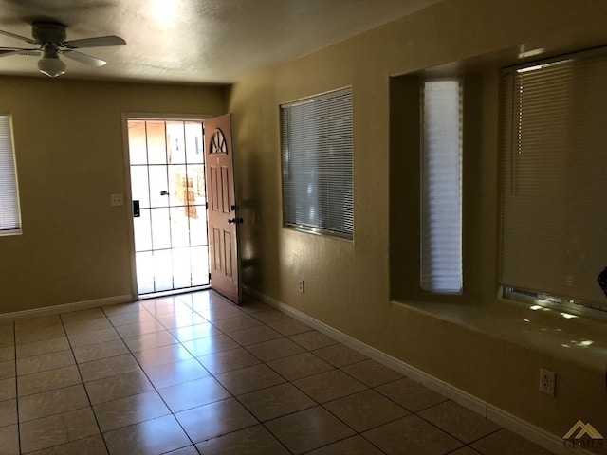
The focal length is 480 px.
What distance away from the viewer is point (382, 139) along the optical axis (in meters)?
3.24

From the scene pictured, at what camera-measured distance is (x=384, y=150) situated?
127 inches

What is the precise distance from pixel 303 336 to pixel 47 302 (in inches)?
107

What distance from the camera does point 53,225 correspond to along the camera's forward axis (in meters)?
4.86

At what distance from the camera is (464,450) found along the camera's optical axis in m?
2.39

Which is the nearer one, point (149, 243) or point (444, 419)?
point (444, 419)

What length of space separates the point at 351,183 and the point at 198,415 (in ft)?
6.40

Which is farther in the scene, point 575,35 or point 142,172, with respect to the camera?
point 142,172

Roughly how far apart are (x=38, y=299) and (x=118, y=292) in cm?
76

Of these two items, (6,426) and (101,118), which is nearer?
(6,426)

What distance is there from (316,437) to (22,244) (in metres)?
3.69

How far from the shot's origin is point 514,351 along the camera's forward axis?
2510 mm

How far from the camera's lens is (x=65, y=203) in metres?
4.89

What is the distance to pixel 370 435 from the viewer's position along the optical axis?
8.37 ft

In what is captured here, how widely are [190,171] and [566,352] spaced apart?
5.34 metres

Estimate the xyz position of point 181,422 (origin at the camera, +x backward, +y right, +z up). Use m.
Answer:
(-2.72, -0.69, -1.10)

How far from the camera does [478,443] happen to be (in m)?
2.46

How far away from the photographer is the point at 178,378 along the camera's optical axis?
3305 millimetres

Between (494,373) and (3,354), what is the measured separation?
366cm

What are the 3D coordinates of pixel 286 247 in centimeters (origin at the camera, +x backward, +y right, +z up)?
(-459, -16, -19)

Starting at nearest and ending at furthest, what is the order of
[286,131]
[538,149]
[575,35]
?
[575,35], [538,149], [286,131]

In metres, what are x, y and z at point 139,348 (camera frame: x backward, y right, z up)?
(-3.90, -1.32, -0.98)

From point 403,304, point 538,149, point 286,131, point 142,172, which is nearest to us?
point 538,149
